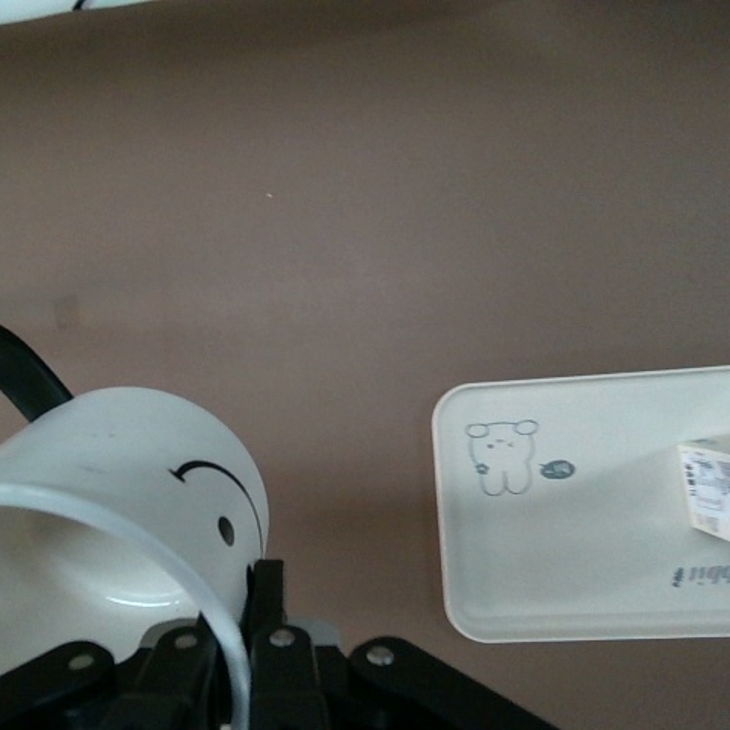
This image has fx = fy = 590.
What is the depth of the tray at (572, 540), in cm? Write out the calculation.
Actual span ~ 22.0 cm
Opposite edges: (600, 375), (607, 638)
Span in pixels = sqrt((607 - 600)**2 + (638 - 375)**2) = 263 px
Depth = focal length * actual span / span in pixels = 590 * 22.0 / 263 = 49.4 cm
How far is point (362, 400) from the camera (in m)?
0.517
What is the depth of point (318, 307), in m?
0.523
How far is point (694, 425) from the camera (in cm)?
48.5
